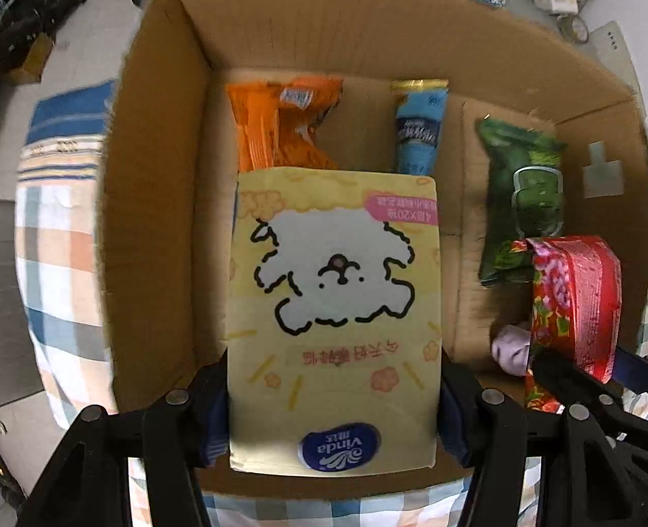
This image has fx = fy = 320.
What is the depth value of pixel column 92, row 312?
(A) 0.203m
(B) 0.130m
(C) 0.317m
A
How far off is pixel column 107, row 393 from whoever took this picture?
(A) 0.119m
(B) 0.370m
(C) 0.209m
C
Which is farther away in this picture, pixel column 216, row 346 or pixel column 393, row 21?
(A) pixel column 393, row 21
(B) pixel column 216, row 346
B
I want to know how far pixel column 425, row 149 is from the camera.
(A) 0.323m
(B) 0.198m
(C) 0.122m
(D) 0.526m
B
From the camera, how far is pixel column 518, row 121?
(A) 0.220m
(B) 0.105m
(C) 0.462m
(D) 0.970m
A
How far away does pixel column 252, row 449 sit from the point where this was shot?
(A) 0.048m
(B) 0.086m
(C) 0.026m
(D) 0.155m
B
